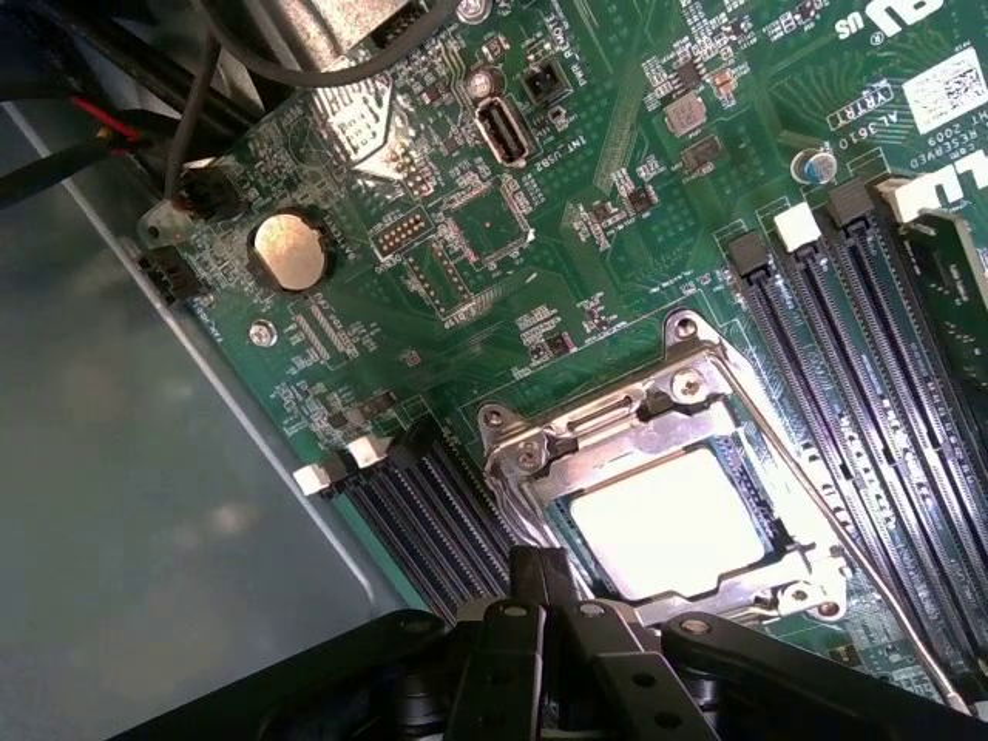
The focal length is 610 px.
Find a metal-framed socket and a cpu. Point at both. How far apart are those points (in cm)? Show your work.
Metal-framed socket: pixel (678, 465), depth ≈ 15.7 cm
Cpu: pixel (672, 517), depth ≈ 16.3 cm
Difference in the image plane ≈ 1.5 cm
Depth difference = 16.3 − 15.7 = 0.6 cm
Distance = √(difference in the image plane² + depth difference²) = √(1.5² + 0.6²) = 1.6 cm
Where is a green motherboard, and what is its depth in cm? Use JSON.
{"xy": [527, 216], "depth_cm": 14.9}
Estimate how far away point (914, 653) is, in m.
0.174
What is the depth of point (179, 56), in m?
0.164
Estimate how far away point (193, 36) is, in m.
0.164
